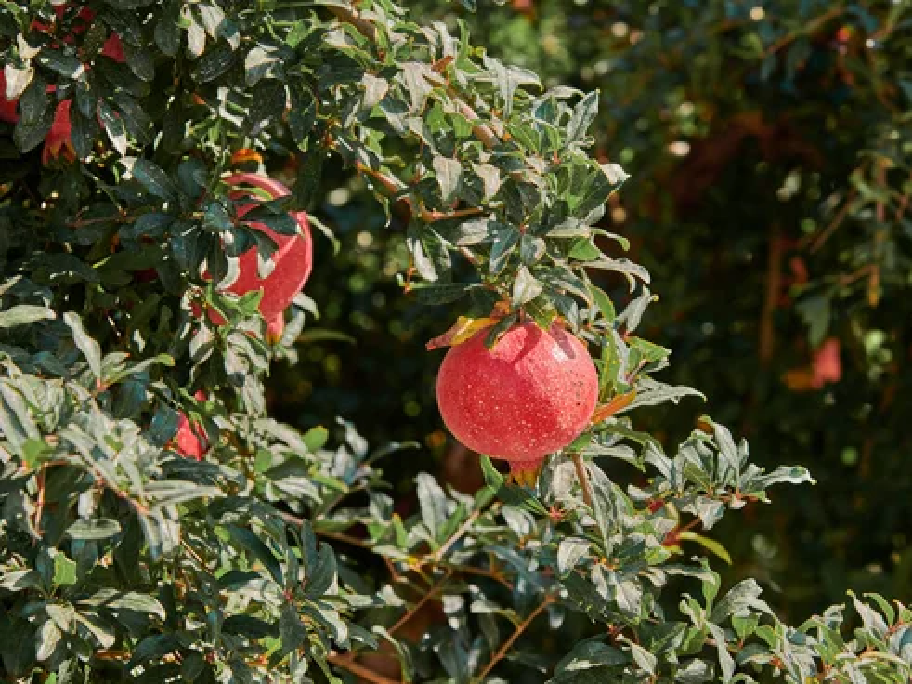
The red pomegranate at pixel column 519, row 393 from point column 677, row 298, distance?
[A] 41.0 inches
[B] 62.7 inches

[A] 41.0 inches

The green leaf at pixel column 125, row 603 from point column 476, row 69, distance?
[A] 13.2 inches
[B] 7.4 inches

[A] 13.2 inches

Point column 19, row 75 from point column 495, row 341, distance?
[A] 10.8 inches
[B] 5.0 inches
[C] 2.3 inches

[A] 10.8 inches

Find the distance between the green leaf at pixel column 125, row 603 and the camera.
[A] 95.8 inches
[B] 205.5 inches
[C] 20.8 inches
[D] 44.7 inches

[D] 44.7 inches

